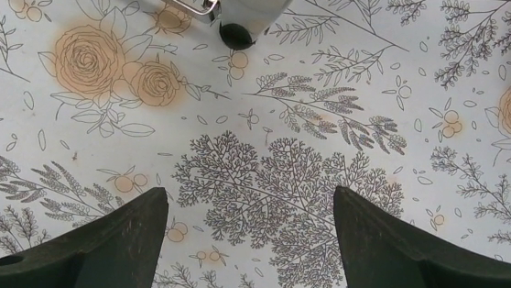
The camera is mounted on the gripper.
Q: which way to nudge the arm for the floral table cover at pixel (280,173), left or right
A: Right.
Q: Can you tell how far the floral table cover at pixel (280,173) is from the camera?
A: Looks like 23.4 centimetres.
